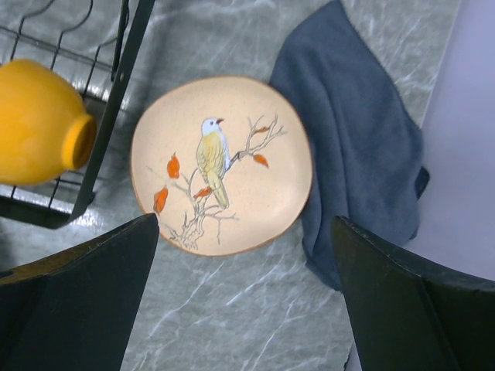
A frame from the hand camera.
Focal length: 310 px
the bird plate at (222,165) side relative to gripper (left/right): Left.
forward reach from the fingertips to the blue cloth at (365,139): 0.213 metres.
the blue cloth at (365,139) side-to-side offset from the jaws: Right 0.147 metres.
